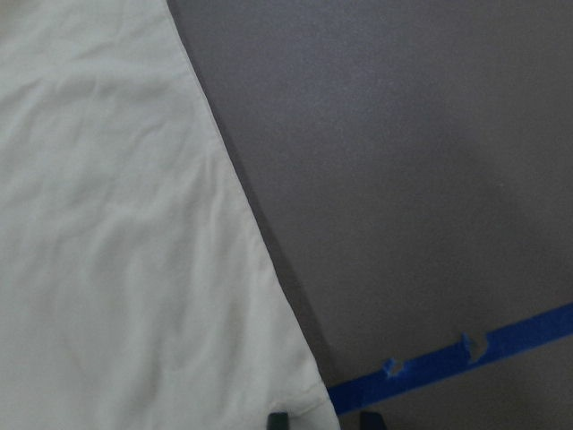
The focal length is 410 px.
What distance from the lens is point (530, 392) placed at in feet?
0.490

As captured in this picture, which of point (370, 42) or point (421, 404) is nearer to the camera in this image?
point (421, 404)

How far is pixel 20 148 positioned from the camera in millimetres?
208

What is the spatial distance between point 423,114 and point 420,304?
0.084 m

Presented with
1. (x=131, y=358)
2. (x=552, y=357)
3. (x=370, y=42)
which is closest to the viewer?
(x=552, y=357)

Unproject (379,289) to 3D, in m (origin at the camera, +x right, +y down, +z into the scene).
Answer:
(0.038, 0.031, 0.168)

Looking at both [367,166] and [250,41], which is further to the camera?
[250,41]

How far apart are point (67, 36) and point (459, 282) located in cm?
23.4

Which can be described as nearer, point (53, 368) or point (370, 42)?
point (53, 368)

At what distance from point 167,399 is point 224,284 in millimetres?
50

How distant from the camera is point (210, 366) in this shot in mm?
166

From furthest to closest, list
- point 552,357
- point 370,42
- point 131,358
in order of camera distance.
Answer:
1. point 370,42
2. point 131,358
3. point 552,357

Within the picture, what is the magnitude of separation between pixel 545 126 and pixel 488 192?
3.9 cm

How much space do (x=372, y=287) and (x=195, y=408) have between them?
8.5 centimetres

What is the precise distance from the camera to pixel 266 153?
192mm

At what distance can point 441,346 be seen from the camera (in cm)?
15.9

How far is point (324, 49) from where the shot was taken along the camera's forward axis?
7.99 inches

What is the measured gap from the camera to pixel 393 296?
16.6cm

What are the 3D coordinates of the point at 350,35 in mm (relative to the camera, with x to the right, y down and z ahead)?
(31, -88, 203)

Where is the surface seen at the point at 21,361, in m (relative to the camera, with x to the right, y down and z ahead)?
(-0.116, 0.065, 0.180)

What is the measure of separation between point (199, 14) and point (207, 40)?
1.8 centimetres

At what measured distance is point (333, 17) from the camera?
0.680 ft

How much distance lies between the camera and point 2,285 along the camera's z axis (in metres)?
0.190
